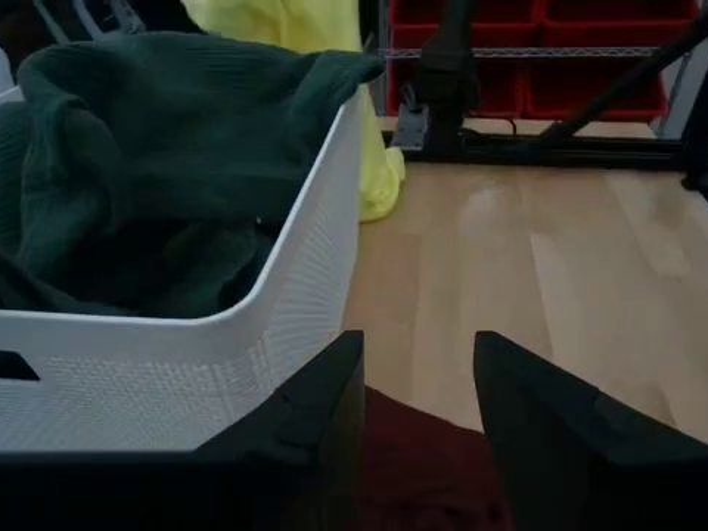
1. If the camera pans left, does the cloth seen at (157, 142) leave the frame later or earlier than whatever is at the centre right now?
later
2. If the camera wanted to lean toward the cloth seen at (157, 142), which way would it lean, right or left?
left
